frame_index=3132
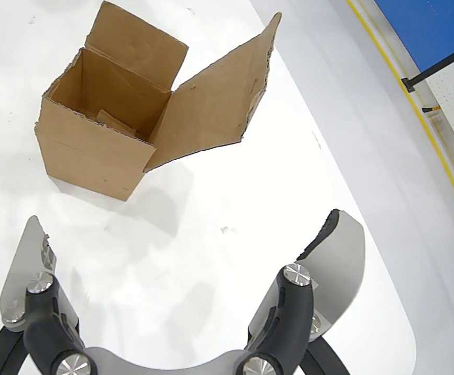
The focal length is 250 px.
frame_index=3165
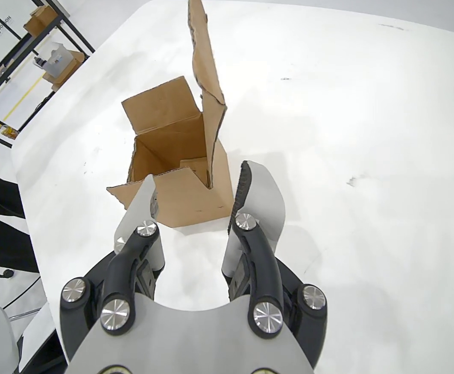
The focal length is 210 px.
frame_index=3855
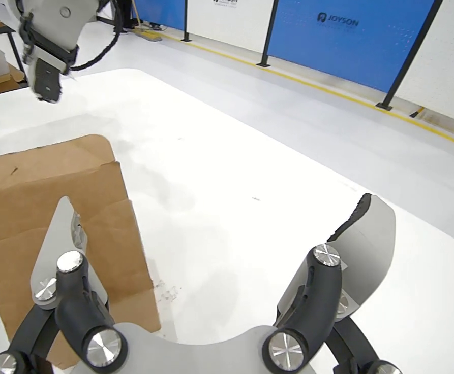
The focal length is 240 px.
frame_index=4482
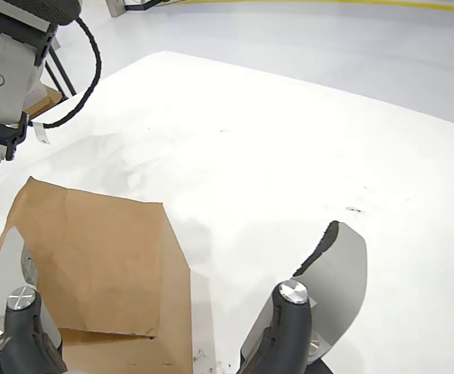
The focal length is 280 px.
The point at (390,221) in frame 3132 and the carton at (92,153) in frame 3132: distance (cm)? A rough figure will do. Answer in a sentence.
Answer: That's roughly 189 centimeters.
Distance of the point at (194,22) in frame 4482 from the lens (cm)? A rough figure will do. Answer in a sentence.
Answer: Its depth is about 289 centimeters.
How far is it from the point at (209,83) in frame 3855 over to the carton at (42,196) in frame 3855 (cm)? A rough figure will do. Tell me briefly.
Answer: Roughly 236 centimeters in a straight line.
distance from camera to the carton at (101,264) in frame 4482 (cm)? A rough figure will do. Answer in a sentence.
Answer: It's roughly 12 centimeters from the lens.
